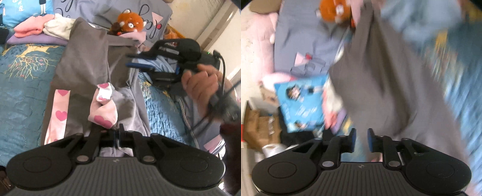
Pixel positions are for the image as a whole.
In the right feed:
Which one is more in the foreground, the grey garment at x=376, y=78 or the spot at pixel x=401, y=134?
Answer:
The spot at pixel x=401, y=134
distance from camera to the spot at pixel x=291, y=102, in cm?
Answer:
62 cm
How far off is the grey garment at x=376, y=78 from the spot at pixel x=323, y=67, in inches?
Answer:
19 in
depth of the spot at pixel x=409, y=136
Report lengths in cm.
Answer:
21 cm
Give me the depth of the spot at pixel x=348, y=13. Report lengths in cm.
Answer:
28 cm
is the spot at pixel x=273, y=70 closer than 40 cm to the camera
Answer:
No
